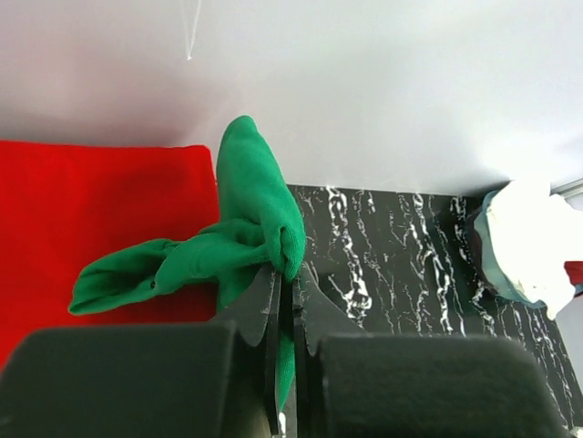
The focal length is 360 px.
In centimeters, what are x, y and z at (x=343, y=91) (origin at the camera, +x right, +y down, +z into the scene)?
(5.2, -13.4, 36.3)

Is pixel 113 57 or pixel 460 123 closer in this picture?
pixel 113 57

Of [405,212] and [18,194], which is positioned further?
[405,212]

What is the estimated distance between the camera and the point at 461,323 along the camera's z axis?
0.680 metres

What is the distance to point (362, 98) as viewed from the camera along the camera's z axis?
0.379 m

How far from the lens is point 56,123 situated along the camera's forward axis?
1.103 ft

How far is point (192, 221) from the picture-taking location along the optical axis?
13.14 inches

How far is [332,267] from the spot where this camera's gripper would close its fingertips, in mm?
435

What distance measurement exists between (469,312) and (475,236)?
0.156 metres

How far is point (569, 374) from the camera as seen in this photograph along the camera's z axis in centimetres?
3.2

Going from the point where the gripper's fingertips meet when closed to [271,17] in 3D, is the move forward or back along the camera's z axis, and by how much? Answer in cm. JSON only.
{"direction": "forward", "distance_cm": 11.0}

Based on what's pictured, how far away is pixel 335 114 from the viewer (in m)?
0.401

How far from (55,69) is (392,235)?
55.9 centimetres

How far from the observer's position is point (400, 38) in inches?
11.88

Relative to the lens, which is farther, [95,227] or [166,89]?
[166,89]

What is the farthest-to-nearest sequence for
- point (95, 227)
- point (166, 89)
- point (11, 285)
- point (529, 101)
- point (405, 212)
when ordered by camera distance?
point (405, 212) > point (529, 101) > point (166, 89) > point (95, 227) > point (11, 285)

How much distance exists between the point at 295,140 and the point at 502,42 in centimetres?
23.4

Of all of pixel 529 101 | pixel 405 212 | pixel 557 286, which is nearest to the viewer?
pixel 529 101

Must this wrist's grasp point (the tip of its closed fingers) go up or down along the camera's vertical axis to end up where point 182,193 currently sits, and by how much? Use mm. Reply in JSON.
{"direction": "up", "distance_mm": 46}

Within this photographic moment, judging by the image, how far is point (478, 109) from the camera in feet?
1.446

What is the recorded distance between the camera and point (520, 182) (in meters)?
0.760

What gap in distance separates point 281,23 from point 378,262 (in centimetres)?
45.3

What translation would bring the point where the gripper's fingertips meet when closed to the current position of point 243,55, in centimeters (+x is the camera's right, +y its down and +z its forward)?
(-3.9, -15.7, 14.2)

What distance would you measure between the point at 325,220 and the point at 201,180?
0.288 m

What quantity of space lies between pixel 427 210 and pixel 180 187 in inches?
22.04

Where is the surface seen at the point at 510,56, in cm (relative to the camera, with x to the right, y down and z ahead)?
(21.6, -16.5, 34.9)

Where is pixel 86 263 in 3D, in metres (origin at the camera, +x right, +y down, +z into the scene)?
(-0.168, 0.033, 0.287)
